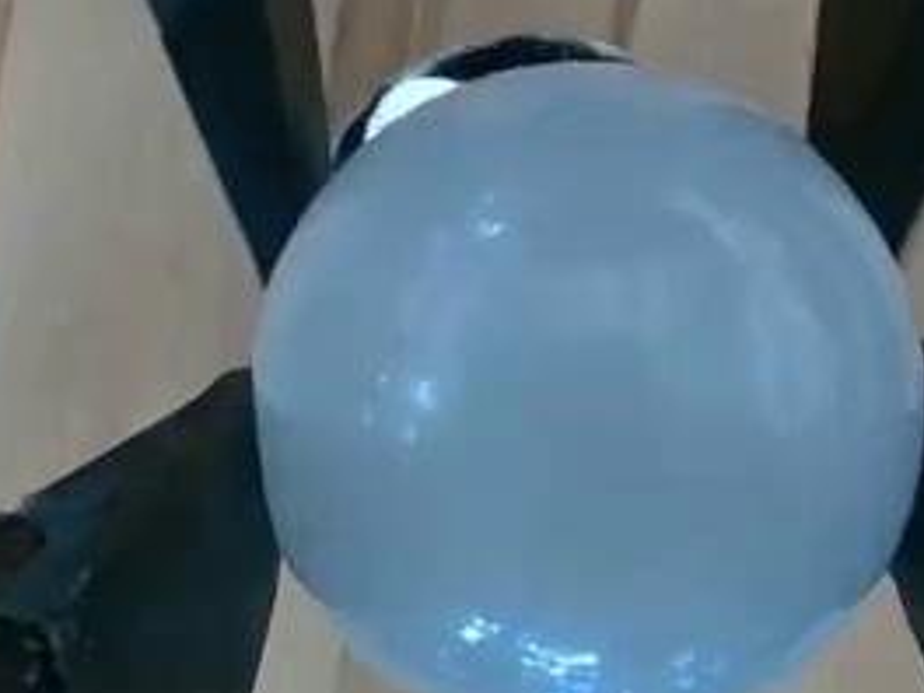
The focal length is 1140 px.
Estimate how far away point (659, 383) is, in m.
0.085
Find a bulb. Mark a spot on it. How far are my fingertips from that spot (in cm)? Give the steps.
Where the fingertips would meet: at (589, 423), depth ≈ 10.9 cm
Bulb: at (593, 362), depth ≈ 8.5 cm
Forward = object depth - fingertip depth = 8.5 - 10.9 = -2.4 cm
Right of the fingertips ≈ -0.2 cm
Down from the fingertips ≈ -0.9 cm
Straight-line distance = √(forward² + right² + down²) = √((-2.4)² + (-0.2)² + (-0.9)²) = 2.6 cm
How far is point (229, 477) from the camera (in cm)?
8.6
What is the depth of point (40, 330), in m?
0.225
